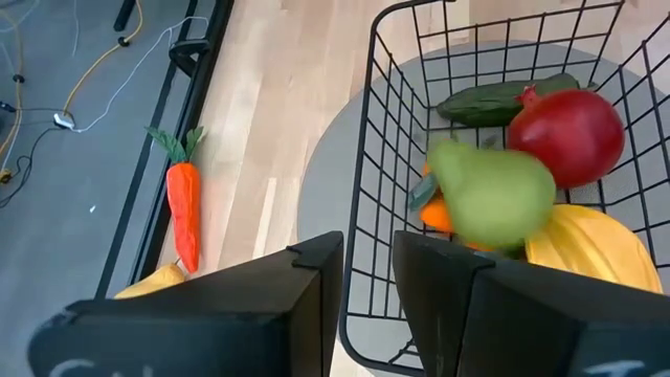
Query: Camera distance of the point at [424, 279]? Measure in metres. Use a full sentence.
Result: Looking through the camera, the point at [424, 279] is about 0.09 m away.
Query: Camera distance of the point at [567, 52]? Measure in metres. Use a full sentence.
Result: Looking through the camera, the point at [567, 52] is about 0.33 m away.
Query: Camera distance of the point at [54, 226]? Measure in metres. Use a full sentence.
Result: Looking through the camera, the point at [54, 226] is about 2.23 m away.
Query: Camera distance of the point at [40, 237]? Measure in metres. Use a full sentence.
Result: Looking through the camera, the point at [40, 237] is about 2.23 m away.
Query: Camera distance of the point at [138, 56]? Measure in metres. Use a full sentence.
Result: Looking through the camera, the point at [138, 56] is about 2.78 m away.
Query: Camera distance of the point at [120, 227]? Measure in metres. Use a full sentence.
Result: Looking through the camera, the point at [120, 227] is about 2.02 m away.
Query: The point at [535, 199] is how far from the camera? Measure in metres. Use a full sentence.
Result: Seen from the camera, the point at [535, 199] lies at a depth of 0.25 m.
